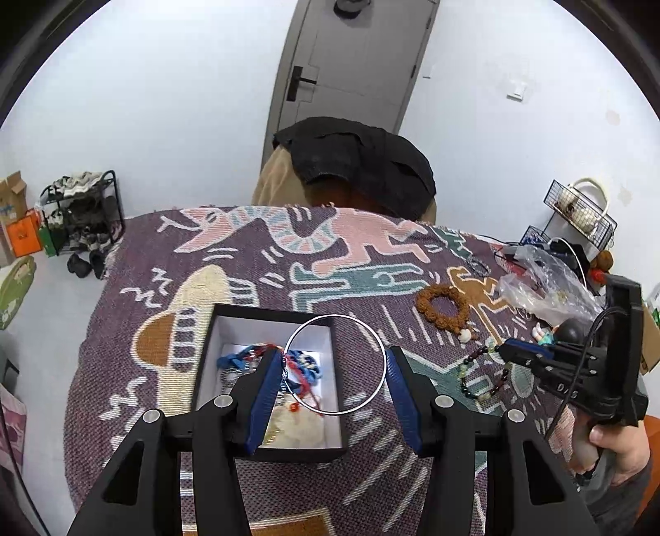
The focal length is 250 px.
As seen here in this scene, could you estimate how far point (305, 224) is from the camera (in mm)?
414

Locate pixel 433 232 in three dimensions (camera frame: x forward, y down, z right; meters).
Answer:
(0.503, -0.115, 0.216)

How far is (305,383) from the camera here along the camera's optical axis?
20.2cm

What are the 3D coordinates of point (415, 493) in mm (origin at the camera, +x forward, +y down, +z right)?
(159, 182, 73)

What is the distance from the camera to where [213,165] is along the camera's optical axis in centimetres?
133.7

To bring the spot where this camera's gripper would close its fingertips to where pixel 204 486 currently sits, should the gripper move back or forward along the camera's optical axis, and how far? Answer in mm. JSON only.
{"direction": "back", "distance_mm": 90}

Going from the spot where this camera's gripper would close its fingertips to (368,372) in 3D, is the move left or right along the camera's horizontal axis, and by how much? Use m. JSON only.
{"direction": "right", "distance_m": 0.037}

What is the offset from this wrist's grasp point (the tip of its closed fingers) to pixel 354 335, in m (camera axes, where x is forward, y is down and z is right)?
(0.151, 0.020, 0.026)

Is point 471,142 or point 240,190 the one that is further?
point 240,190

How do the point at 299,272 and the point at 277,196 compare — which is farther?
the point at 277,196

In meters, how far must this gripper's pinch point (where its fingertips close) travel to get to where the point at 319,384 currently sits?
0.10

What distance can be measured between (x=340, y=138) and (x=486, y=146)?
823mm

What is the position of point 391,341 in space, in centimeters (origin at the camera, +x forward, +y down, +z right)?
(28.6, 6.4, 6.9)

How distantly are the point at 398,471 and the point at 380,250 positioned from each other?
338 mm

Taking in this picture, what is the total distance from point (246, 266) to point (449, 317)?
0.28 metres

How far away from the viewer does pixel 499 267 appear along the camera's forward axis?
0.52m

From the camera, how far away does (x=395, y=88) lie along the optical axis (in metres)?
1.27

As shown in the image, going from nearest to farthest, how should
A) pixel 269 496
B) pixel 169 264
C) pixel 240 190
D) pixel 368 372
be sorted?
pixel 269 496 < pixel 368 372 < pixel 169 264 < pixel 240 190

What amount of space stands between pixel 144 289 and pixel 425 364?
347 mm

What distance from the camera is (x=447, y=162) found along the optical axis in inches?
45.40

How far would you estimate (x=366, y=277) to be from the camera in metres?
0.36

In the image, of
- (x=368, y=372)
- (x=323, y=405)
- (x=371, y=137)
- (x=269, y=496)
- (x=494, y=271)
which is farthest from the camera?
(x=371, y=137)

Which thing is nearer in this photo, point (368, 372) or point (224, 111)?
point (368, 372)

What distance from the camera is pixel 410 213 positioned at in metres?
0.67

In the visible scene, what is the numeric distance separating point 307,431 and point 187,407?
10.7cm

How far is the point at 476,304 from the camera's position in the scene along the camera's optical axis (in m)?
0.38

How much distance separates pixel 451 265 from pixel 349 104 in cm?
140.3
